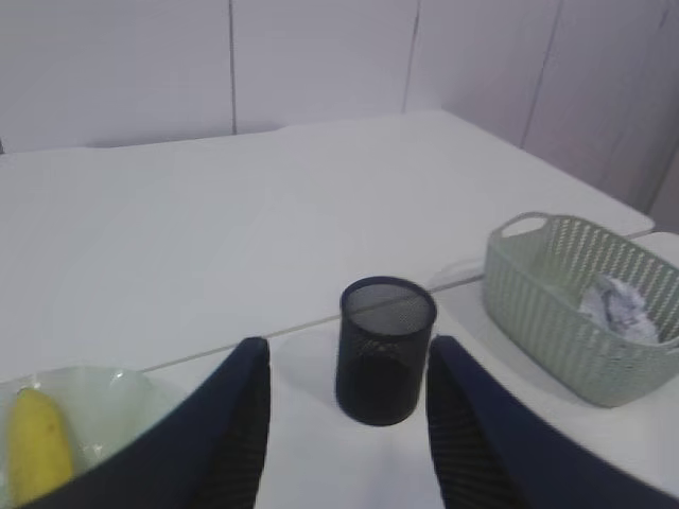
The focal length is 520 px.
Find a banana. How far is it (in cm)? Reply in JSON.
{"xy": [40, 458], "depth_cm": 36.0}
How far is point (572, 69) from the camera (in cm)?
138.0
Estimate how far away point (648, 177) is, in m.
1.827
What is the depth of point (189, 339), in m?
0.538
